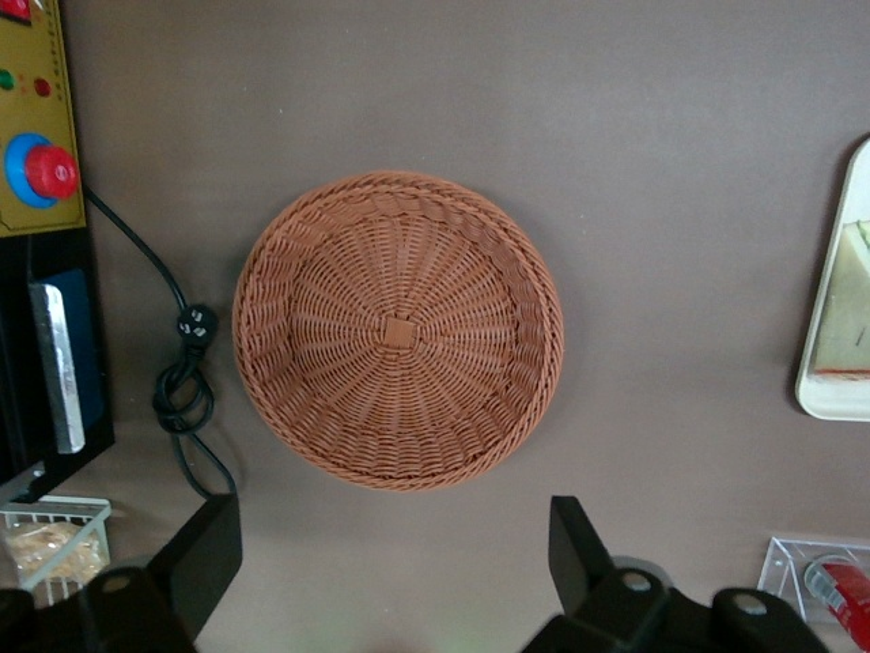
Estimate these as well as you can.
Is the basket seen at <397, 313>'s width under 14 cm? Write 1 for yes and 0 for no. 0
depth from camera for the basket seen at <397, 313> 19.6 in from the camera.
